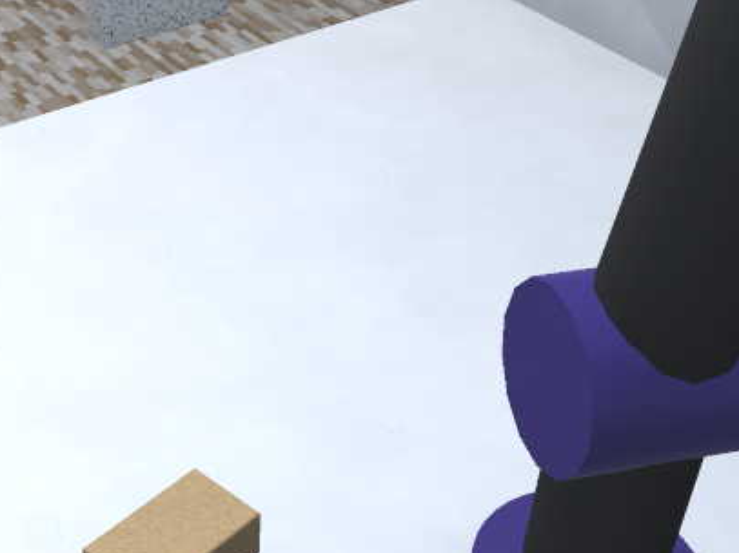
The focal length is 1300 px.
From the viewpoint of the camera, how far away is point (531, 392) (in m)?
0.496

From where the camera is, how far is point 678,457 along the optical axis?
0.478 m

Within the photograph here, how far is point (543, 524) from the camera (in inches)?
20.90

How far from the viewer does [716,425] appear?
18.42 inches

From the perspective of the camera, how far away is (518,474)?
25.68 inches

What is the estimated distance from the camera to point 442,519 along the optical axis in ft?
2.044

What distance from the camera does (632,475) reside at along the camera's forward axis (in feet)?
1.605

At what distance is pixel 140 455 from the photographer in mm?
640
